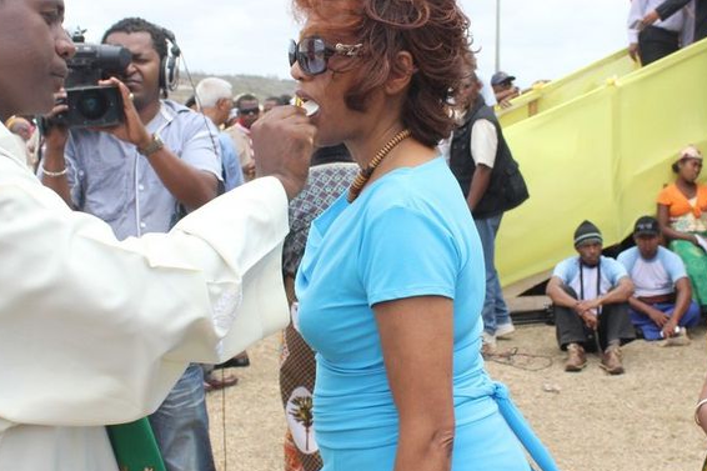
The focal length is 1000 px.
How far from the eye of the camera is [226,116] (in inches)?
446

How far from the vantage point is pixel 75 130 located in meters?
3.66

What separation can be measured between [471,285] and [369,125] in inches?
14.5

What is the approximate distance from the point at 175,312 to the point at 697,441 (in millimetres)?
4911

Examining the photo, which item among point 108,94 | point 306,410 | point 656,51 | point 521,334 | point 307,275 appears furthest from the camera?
point 656,51

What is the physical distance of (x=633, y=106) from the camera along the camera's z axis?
973 centimetres

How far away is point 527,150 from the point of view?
949 cm

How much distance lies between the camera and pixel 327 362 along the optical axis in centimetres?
186

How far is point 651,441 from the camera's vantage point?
5850 mm

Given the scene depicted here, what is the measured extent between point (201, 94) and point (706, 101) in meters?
5.15

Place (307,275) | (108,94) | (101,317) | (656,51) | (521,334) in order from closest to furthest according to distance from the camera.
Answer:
(101,317) → (307,275) → (108,94) → (521,334) → (656,51)

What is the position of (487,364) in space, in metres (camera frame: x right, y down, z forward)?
(1.04, 1.00, 7.72)

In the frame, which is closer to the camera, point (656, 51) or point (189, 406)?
point (189, 406)

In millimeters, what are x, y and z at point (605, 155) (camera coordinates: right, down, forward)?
(2455, -780, 9605)

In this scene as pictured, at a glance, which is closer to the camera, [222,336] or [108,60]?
[222,336]

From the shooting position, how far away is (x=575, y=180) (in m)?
9.53

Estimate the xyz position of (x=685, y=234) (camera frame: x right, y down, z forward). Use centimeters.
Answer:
(307, -1, 906)

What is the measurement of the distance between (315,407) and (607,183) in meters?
8.08

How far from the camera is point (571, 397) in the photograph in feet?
22.6

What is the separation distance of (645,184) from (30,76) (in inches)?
335

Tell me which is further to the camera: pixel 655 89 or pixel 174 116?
pixel 655 89

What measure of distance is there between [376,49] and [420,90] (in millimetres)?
132

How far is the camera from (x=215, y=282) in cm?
166
